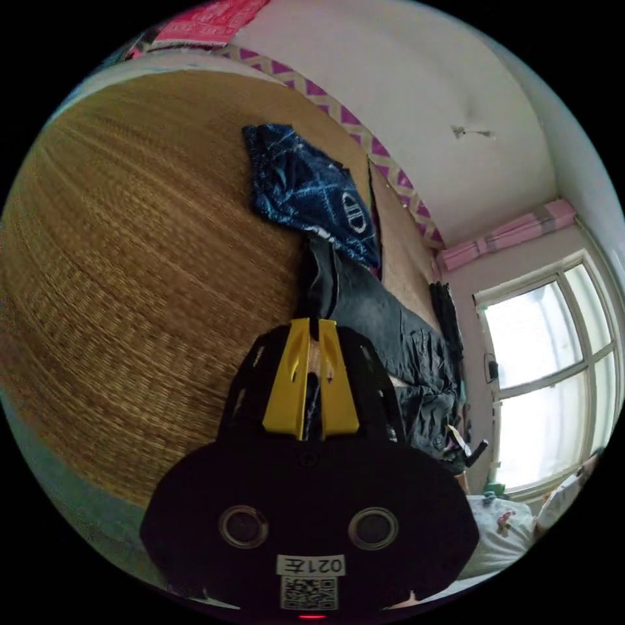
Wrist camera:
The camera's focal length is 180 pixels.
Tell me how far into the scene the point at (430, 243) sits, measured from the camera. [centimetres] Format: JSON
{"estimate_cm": 202.0}
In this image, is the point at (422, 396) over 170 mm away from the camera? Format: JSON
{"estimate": true}
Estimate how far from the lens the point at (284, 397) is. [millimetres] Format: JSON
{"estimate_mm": 72}
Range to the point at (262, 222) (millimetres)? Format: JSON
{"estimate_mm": 219}
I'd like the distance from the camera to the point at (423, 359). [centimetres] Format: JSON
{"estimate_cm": 52.0}
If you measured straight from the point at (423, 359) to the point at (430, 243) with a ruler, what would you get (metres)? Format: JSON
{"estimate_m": 2.189}
